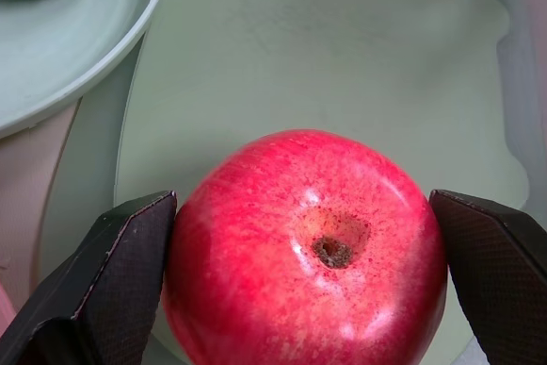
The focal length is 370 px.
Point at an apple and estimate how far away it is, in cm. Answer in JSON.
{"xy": [304, 285], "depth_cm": 7.4}
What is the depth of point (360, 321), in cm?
7.4
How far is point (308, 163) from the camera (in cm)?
8.6
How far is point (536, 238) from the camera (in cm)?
6.8
